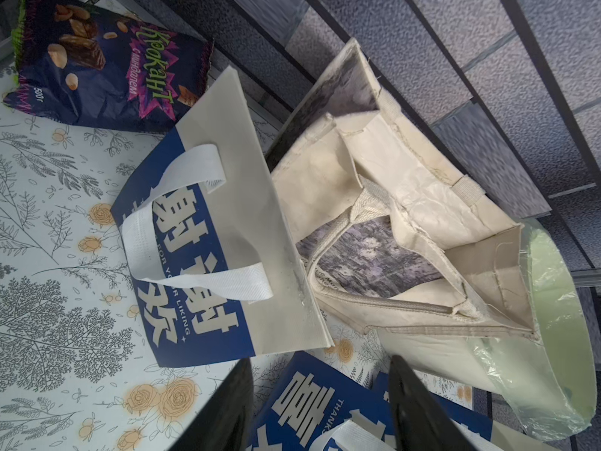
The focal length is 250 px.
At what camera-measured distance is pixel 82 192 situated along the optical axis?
340 millimetres

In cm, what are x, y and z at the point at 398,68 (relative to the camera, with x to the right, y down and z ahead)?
(16.0, -24.0, 40.1)

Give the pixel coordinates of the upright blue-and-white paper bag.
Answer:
(194, 273)

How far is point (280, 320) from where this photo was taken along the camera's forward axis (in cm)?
18.7

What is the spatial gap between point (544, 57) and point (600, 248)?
1.780ft

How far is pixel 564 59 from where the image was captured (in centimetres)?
32.5

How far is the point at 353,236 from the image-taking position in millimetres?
319

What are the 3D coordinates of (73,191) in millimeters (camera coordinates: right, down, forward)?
(-281, -40, 336)

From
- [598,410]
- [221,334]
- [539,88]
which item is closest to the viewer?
[221,334]

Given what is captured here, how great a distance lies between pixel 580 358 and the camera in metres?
0.41

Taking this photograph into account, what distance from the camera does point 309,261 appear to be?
13.32 inches

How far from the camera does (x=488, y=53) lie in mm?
347

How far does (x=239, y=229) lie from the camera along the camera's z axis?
0.651 feet

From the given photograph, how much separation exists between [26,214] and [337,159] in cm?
35.5

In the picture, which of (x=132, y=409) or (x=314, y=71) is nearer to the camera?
(x=132, y=409)

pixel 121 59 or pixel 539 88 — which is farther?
pixel 539 88

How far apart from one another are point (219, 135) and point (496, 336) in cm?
38.6

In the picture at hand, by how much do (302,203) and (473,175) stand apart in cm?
44.6
